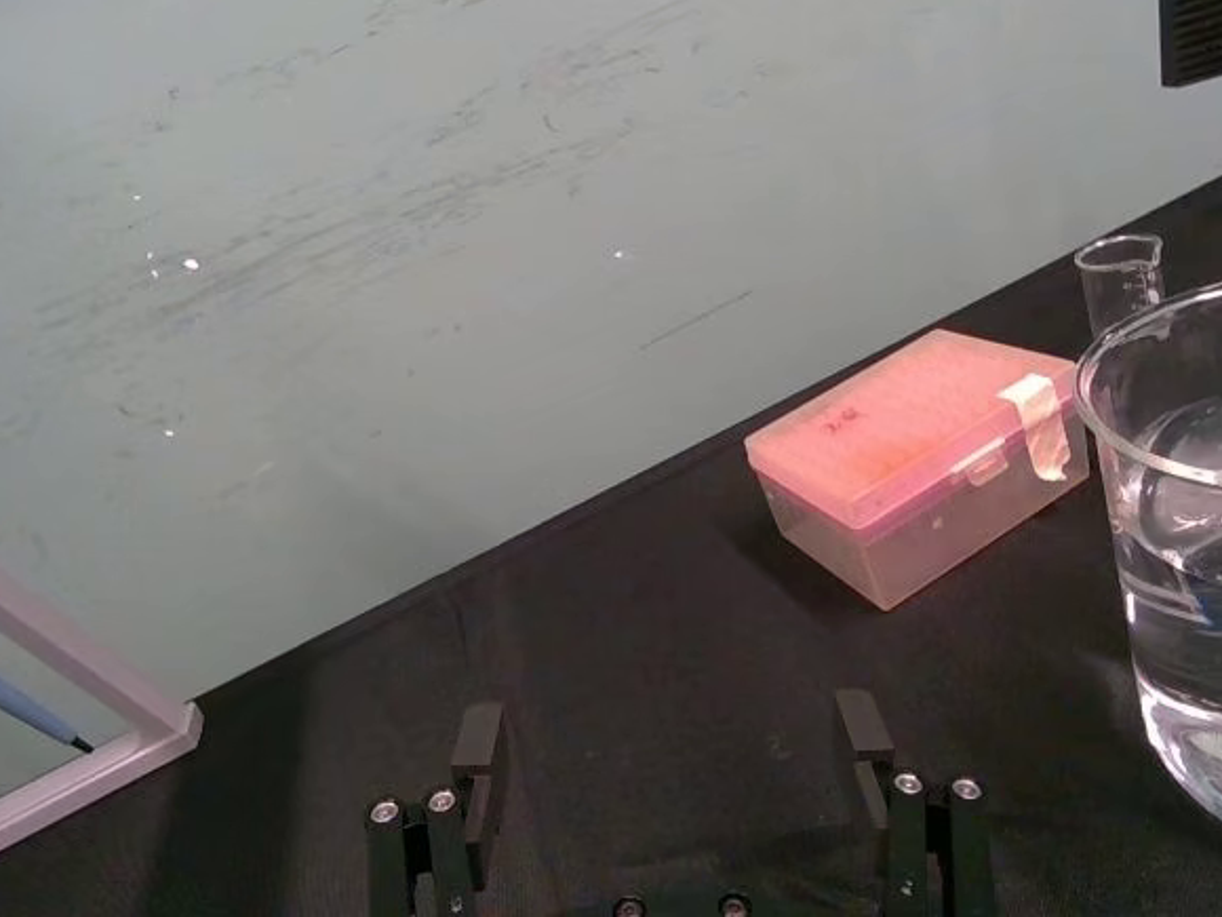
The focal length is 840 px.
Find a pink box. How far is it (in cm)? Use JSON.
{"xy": [921, 460], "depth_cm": 28.6}
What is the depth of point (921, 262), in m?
0.781
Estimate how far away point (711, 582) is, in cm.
35.6
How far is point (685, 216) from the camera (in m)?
0.687
